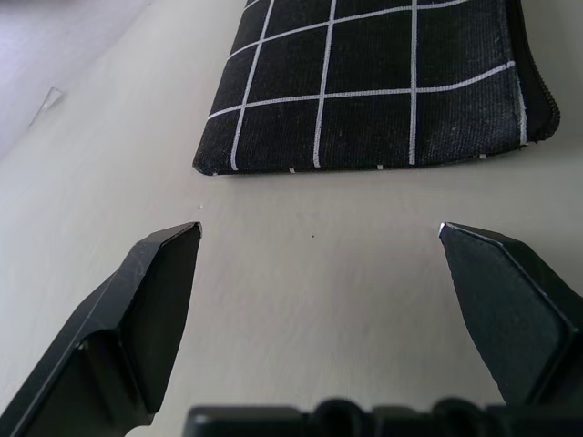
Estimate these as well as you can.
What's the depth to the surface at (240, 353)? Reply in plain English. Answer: The depth is 115 mm.
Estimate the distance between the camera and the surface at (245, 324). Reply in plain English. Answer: 119 mm, roughly.
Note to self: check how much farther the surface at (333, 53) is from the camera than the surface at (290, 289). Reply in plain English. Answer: Close to 26 mm.
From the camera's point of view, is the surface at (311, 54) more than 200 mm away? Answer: nope
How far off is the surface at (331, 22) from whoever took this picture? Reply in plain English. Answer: 153 mm or so.
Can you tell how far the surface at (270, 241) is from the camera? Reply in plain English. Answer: Somewhere near 131 mm.
